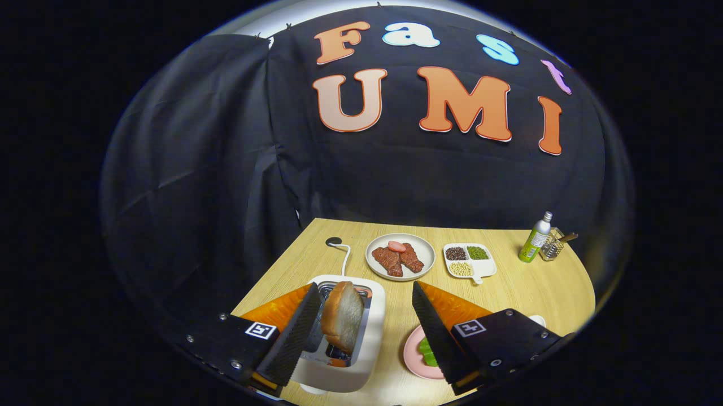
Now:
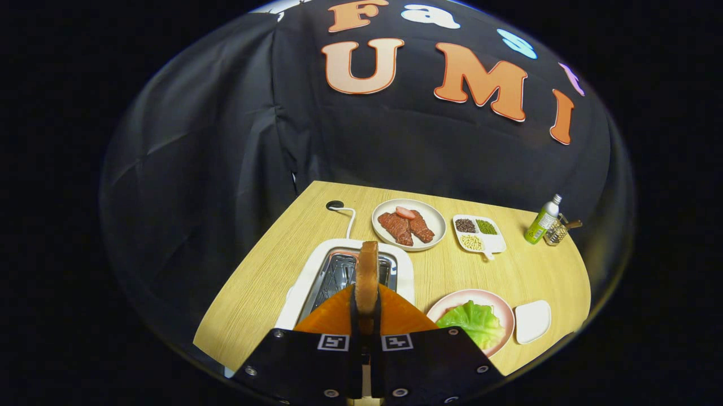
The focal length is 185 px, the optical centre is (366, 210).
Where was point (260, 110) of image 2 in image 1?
[262, 148]
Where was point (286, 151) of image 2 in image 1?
[288, 189]
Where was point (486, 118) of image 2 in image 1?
[472, 144]
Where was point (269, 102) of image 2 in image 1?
[269, 141]
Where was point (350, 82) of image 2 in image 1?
[341, 119]
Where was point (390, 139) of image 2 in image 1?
[382, 175]
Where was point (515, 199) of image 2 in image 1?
[510, 220]
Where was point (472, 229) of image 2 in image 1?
[462, 256]
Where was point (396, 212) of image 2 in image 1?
[388, 246]
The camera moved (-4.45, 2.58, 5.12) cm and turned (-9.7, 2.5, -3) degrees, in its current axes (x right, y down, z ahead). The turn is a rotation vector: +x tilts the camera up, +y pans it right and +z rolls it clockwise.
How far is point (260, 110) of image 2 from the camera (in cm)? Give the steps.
Same point in image 1: (262, 148)
Lens distortion: too large to triangulate
Estimated depth ≈ 55.3 cm
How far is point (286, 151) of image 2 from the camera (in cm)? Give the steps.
Same point in image 1: (288, 189)
Lens distortion: too large to triangulate
Estimated depth ≈ 74.4 cm
